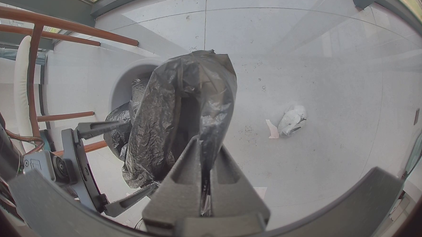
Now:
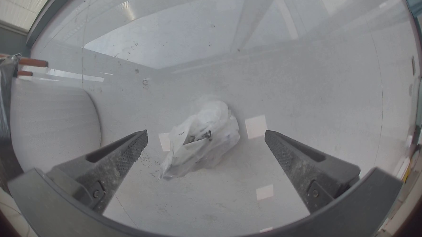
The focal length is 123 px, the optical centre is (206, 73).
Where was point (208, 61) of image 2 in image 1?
[299, 83]
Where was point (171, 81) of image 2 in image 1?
[280, 88]
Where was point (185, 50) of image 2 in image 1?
[290, 74]
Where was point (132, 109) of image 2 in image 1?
[253, 98]
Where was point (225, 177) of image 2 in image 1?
[290, 143]
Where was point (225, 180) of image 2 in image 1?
[289, 144]
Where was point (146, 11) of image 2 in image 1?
[269, 40]
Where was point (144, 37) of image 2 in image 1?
[268, 58]
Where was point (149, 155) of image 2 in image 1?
[254, 126]
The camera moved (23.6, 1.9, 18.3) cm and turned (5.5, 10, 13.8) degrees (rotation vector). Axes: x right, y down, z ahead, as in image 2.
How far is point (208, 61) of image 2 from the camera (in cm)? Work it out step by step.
Same point in image 1: (299, 83)
Lens distortion: too large to triangulate
Estimated depth ≈ 19.8 cm
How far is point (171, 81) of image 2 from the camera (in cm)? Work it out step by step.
Same point in image 1: (280, 88)
Lens distortion: too large to triangulate
Estimated depth ≈ 20.0 cm
